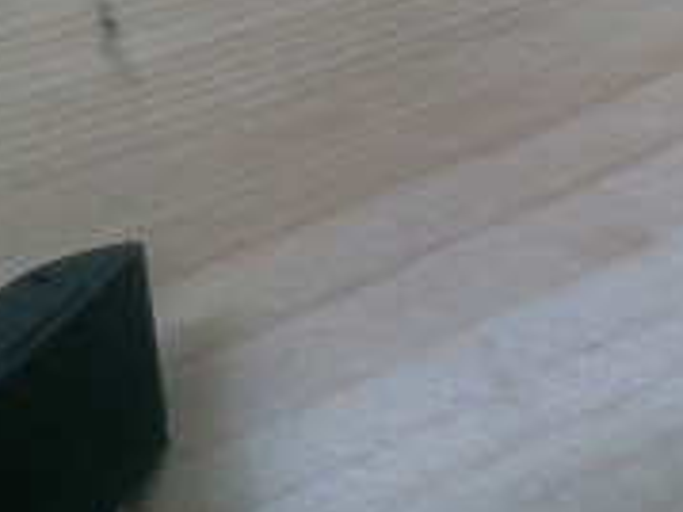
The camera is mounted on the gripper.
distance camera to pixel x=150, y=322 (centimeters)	8.8
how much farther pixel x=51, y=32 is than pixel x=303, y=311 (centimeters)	2.4
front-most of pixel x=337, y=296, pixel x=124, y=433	pixel x=124, y=433
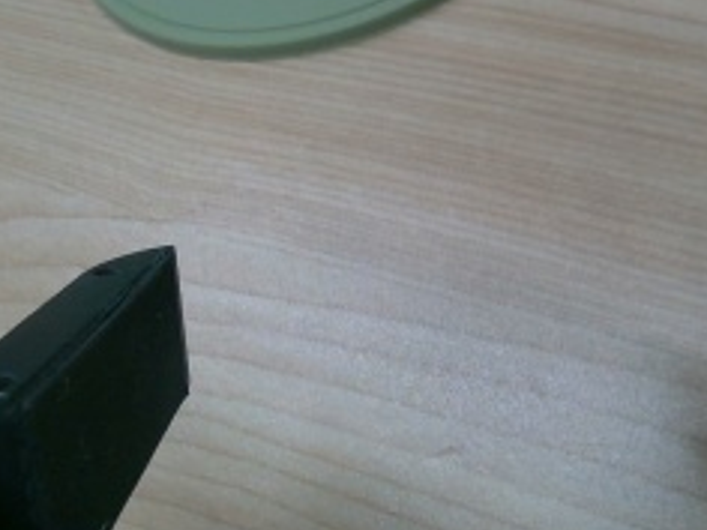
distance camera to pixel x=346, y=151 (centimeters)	15.5
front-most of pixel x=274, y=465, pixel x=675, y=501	pixel x=675, y=501
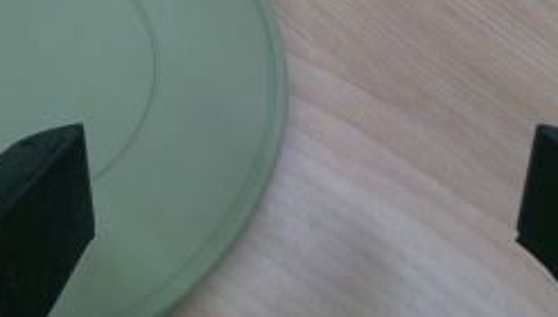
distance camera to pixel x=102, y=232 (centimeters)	13.4
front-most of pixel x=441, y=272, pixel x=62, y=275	pixel x=62, y=275
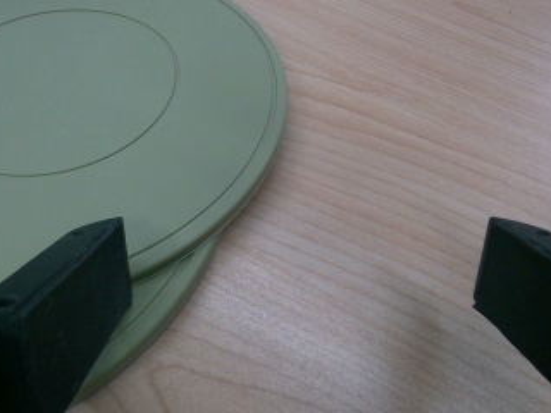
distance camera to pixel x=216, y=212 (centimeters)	10.5
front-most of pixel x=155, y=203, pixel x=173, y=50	pixel x=155, y=203
